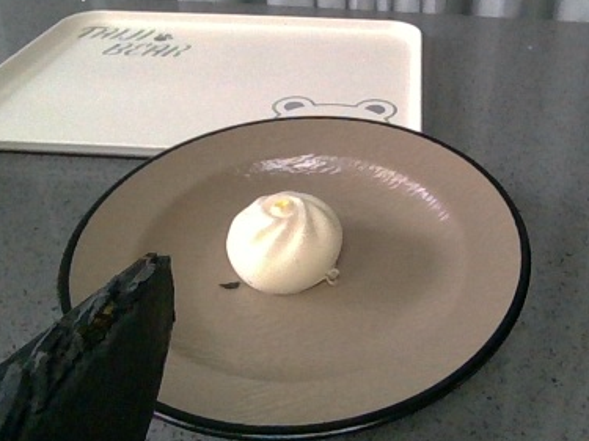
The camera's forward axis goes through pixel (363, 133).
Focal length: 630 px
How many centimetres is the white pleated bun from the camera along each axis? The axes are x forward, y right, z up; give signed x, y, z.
(29.7, -3.7, -5.2)
